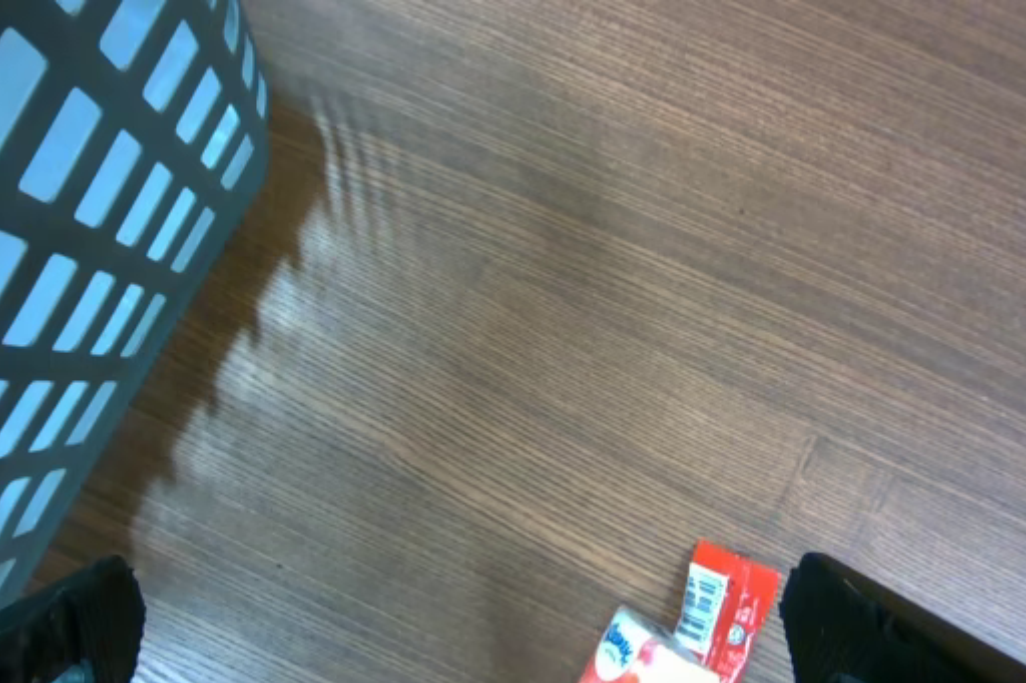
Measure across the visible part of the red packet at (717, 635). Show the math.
Real size ≈ 3.1 cm
Edge pixels: (682, 621), (750, 648)
Size in pixels = √((750 − 682)² + (648 − 621)²) = 73 px
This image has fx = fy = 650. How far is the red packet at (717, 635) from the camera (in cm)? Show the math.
Distance from the camera = focal length × real size ÷ size in pixels = 650 × 3.1 ÷ 73 = 27.6 cm
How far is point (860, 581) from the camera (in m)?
0.081
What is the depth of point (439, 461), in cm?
28.3
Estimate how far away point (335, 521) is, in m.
0.280
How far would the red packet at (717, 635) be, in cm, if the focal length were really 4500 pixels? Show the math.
Distance from the camera = focal length × real size ÷ size in pixels = 4500 × 3.1 ÷ 73 = 191.1 cm
